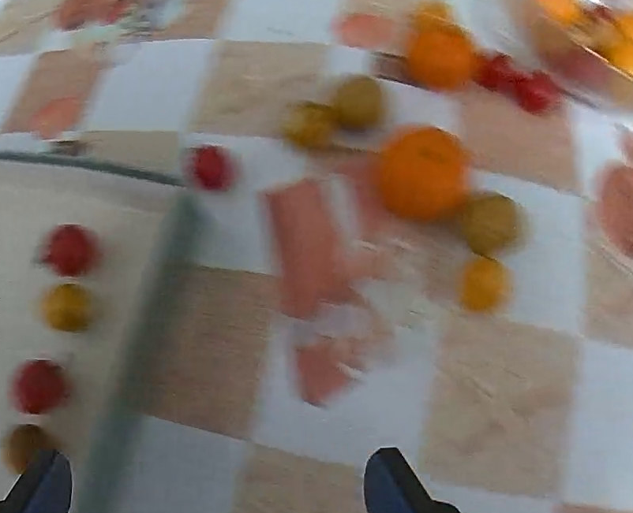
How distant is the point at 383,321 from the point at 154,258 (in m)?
0.089

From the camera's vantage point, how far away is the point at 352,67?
0.235 meters

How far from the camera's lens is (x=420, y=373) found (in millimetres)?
179

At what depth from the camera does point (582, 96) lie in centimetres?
21.3

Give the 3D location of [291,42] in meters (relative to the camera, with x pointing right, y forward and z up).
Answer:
(-0.009, 0.243, 0.115)

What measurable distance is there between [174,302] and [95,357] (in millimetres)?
41

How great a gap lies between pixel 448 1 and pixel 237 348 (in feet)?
0.751

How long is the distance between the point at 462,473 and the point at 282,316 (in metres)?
0.093

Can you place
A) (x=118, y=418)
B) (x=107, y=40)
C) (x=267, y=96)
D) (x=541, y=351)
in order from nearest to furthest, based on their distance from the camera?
(x=118, y=418) → (x=541, y=351) → (x=267, y=96) → (x=107, y=40)

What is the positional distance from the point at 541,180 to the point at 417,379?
0.358 feet

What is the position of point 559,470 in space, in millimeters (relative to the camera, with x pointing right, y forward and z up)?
(101, 163, -78)

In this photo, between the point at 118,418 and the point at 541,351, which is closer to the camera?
the point at 118,418

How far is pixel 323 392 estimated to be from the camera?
178 millimetres

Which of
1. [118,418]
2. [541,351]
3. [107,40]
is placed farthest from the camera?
[107,40]

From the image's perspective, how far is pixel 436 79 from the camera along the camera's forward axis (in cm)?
21.4

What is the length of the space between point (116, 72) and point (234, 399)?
19.2 centimetres

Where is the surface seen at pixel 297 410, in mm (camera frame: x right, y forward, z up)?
(-6, 176, -57)

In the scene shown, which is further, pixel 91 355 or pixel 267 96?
pixel 267 96

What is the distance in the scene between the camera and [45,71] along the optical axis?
0.253 meters

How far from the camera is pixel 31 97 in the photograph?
0.246 metres

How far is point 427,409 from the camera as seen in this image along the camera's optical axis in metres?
0.174

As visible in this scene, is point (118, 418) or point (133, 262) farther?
point (133, 262)

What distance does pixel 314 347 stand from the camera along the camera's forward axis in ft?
0.605
